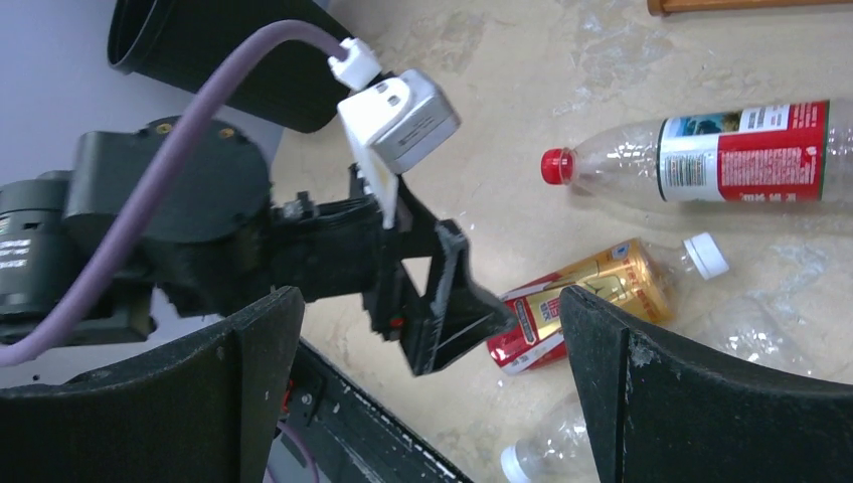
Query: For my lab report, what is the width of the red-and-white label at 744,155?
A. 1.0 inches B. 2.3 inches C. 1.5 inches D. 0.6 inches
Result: B
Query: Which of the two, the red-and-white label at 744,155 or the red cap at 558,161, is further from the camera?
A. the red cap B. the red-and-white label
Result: A
